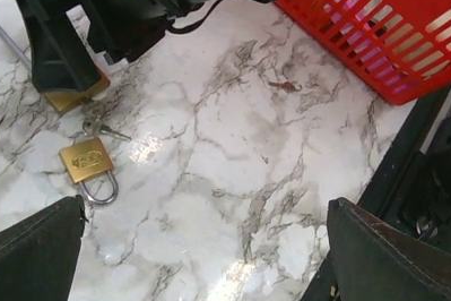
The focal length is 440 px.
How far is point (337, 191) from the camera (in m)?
0.482
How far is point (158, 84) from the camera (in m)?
0.447
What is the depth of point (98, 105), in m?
0.412
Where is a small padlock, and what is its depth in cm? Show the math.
Location: (86, 158)
Edges: (79, 143), (107, 203)
Size in pixels = √((107 - 79)² + (203 - 143)²) = 66 px
Physical size ≈ 5.7 cm
Depth = focal length × physical size / size in pixels = 440 × 5.7 / 66 = 38.0 cm
